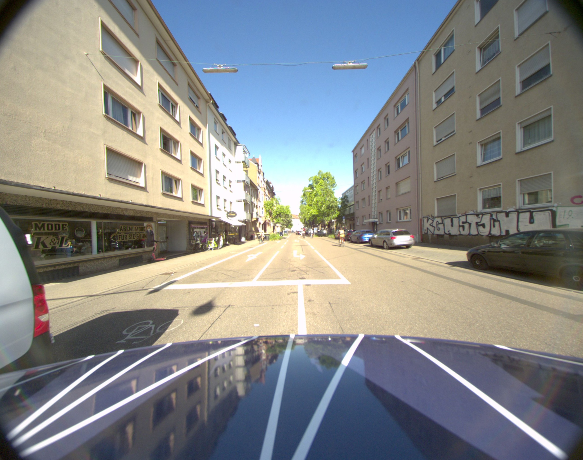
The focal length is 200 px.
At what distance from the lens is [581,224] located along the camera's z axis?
780 cm

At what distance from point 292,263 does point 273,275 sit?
2.56m

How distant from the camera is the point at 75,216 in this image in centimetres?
773

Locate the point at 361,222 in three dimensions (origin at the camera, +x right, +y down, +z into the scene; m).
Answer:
(11.47, -1.57, 34.31)

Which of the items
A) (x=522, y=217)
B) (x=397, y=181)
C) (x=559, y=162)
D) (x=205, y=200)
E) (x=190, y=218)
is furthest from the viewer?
(x=397, y=181)

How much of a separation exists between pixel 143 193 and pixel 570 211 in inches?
765

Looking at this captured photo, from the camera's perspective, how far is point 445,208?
1500cm

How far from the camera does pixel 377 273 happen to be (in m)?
7.57

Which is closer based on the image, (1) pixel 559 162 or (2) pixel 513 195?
(1) pixel 559 162

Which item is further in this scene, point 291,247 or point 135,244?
point 291,247

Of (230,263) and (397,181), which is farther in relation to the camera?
(397,181)

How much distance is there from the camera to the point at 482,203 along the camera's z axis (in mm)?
12020

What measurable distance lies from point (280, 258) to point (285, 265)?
2.23 m

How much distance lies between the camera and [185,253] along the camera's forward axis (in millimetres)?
15211

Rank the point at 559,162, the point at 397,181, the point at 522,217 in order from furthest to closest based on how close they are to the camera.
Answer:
1. the point at 397,181
2. the point at 522,217
3. the point at 559,162

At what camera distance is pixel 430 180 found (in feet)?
53.6

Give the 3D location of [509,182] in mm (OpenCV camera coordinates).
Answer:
(10971, -2547, 10357)

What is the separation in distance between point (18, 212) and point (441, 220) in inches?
844

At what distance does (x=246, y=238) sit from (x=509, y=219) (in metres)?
30.1

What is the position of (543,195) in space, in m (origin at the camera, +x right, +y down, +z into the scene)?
(11.44, -1.70, 9.35)

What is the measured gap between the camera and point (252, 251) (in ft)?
58.8

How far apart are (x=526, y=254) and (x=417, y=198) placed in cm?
1353

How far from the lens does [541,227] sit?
906cm
